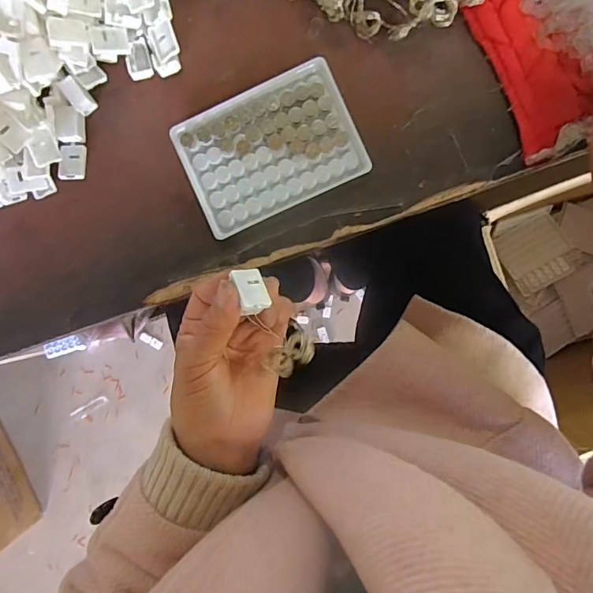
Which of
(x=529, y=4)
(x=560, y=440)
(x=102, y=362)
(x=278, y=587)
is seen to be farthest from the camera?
(x=102, y=362)

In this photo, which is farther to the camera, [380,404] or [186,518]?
[380,404]

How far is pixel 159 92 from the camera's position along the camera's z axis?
0.347 metres

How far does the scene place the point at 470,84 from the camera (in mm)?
335

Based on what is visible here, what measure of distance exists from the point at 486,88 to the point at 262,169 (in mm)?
177

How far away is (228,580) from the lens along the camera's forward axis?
0.763ft

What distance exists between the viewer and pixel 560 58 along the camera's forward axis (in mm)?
325

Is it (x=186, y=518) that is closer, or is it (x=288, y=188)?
(x=186, y=518)

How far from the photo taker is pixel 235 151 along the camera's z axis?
34.2cm

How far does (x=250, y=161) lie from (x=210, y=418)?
0.192 meters

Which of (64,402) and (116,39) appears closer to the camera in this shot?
(116,39)

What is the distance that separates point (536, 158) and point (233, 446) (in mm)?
296

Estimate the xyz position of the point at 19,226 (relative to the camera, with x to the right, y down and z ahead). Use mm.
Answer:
(-223, -56, 359)

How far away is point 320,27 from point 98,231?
23.5cm

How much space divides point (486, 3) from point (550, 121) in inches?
3.88

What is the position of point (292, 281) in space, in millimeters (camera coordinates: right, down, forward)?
(-7, -24, 746)

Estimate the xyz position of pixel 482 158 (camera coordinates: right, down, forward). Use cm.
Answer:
(14.0, -10.4, 33.5)

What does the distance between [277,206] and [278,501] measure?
20.9cm

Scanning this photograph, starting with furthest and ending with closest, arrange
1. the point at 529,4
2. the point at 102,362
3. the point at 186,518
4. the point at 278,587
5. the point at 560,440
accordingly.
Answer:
1. the point at 102,362
2. the point at 560,440
3. the point at 529,4
4. the point at 186,518
5. the point at 278,587

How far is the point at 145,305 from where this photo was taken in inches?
13.90

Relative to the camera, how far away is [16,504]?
103.6 centimetres

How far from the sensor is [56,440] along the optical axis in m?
1.103

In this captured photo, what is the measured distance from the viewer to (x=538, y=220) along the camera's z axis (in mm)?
860
